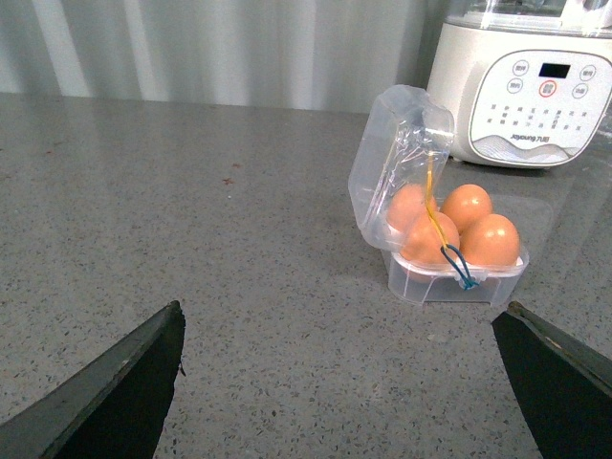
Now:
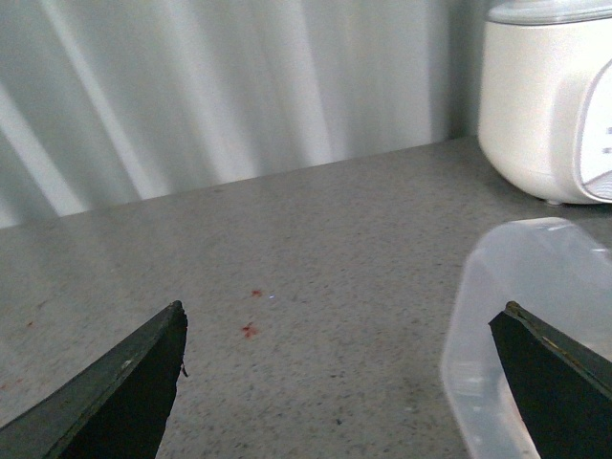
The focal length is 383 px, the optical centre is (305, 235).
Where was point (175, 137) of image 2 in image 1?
[187, 52]
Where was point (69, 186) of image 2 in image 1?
[80, 71]
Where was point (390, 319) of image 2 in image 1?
[327, 191]
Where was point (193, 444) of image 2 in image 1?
[182, 222]
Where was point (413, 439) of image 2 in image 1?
[324, 236]
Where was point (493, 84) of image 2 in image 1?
[437, 67]
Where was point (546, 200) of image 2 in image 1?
[453, 157]
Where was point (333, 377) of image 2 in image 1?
[281, 208]
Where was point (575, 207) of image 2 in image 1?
[469, 165]
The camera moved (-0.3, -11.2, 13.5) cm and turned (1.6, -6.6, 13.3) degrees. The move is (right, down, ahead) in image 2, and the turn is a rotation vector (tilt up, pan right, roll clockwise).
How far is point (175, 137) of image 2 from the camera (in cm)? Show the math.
In image 1: (187, 52)
Lens distortion: small
Without the rotation = (187, 52) rotated by (-1.6, 6.6, -13.3) degrees = (199, 96)
Shift in y = 96 − 137 = -41 px
Pixels from centre = 96 − 235 = -139 px
Depth = (focal length × move down − pixels from centre × move ahead) ÷ shift = (383 × (-11.2) − (-139) × 13.5) ÷ (-41) = (-4289.6 − (-1876.5)) ÷ (-41) = -2413.1 ÷ (-41) = 58.9 cm
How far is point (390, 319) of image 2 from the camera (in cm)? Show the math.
In image 1: (327, 191)
Lens distortion: small
Without the rotation = (327, 191) rotated by (-1.6, 6.6, -13.3) degrees = (362, 192)
Shift in y = 192 − 319 = -127 px
Pixels from centre = 192 − 235 = -43 px
Depth = (focal length × move down − pixels from centre × move ahead) ÷ shift = (383 × (-11.2) − (-43) × 13.5) ÷ (-127) = (-4289.6 − (-580.5)) ÷ (-127) = -3709.1 ÷ (-127) = 29.2 cm
